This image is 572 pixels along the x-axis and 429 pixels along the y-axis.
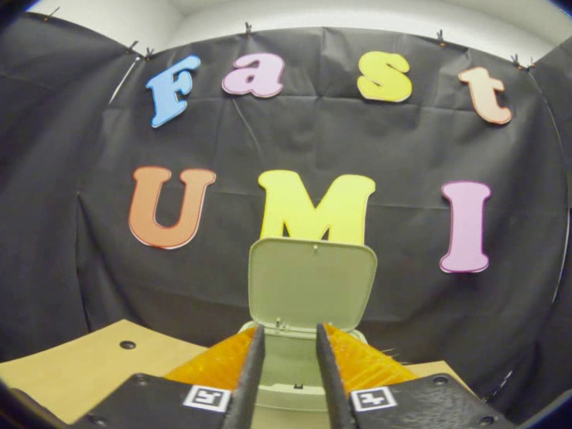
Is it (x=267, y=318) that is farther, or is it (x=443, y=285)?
(x=443, y=285)

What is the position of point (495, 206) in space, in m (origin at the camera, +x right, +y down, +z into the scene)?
(0.629, -0.032, 0.541)

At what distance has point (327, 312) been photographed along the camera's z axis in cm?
37.9

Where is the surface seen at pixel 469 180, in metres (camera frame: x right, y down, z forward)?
(0.548, -0.119, 0.583)

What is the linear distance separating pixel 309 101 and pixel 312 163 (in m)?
0.26

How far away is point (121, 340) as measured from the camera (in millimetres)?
574

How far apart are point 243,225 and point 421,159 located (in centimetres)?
58.9

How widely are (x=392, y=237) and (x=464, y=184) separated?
0.971 feet

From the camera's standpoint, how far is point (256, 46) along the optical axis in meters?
0.80

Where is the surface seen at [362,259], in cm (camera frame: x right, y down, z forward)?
(11.9, 8.0, 36.5)

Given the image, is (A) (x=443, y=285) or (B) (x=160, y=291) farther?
(B) (x=160, y=291)

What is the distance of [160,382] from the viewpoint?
0.06 metres

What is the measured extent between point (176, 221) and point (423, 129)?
2.815 feet

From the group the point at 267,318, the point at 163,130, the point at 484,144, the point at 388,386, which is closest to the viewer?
the point at 388,386

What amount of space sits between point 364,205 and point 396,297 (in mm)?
321

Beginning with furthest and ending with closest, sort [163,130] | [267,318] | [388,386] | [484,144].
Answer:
[163,130]
[484,144]
[267,318]
[388,386]

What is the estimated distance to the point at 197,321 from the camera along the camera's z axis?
2.275ft

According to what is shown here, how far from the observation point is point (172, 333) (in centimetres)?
70.3

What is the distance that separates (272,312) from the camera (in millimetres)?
387

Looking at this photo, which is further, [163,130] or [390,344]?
[163,130]

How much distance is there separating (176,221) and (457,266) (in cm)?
87.4

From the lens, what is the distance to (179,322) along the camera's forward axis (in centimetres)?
70.0

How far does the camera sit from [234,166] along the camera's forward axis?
763 mm
